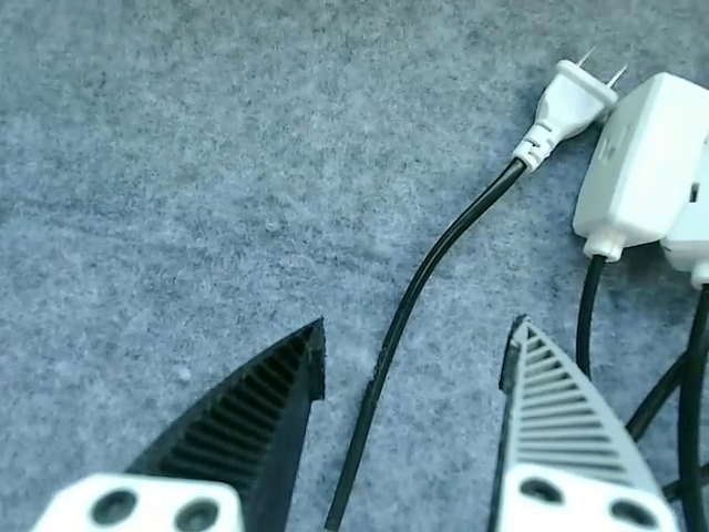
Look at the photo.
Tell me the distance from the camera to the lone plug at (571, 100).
16.2 cm
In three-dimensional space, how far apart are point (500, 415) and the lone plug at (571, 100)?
10.2 cm
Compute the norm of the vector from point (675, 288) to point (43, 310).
20.2 cm
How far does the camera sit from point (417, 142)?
17.0 cm
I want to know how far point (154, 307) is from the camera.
16.0 cm
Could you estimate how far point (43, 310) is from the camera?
16.1 cm
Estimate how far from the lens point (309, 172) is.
16.8 cm
